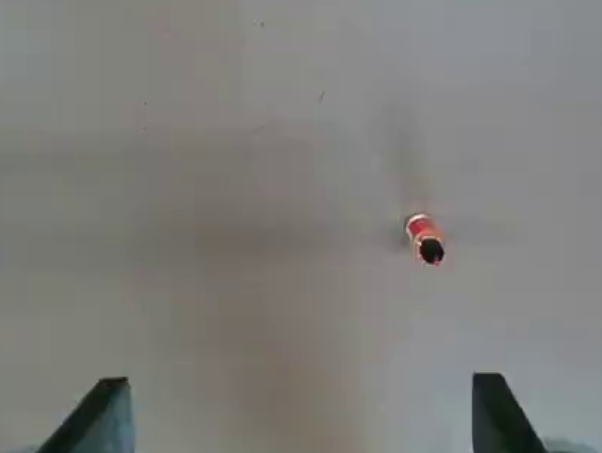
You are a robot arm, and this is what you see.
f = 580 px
The real-world distance between the surface at [168, 239] and the surface at [381, 207] is approximately 248 mm.
The camera is separated from the surface at [390, 76] by 613 mm.
The image puts the surface at [20, 384] at a depth of 743 mm.
The surface at [303, 337] and the surface at [390, 76] are 319 mm apart.
The distance from the camera to the surface at [303, 337] is 701 mm.
Relative to the camera, the surface at [168, 239] sits at a depth of 681 mm.
The camera is separated from the surface at [381, 207] by 652 mm.
The surface at [253, 405] sits 729 mm from the camera.
